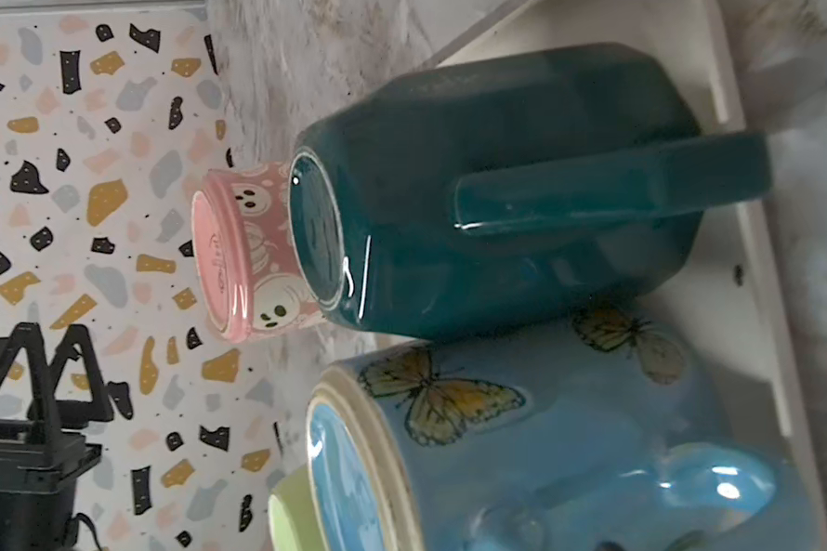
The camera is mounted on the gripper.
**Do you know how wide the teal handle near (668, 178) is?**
0.016m

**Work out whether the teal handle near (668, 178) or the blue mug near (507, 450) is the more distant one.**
The blue mug

